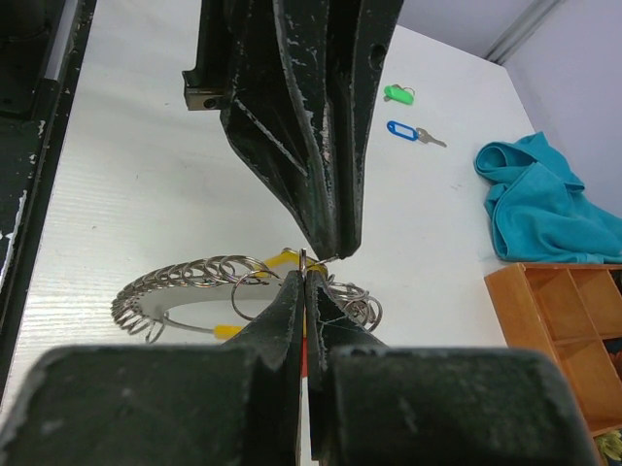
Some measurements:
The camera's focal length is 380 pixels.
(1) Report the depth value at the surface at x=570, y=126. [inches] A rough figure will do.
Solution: 25 inches
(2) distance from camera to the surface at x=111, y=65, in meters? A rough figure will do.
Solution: 0.37 meters
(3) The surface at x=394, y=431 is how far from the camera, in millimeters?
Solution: 29 millimeters
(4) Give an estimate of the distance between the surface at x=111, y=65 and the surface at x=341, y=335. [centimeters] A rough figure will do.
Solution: 40 centimeters
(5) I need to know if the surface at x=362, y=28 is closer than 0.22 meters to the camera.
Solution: Yes
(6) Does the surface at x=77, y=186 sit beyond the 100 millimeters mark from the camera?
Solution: Yes
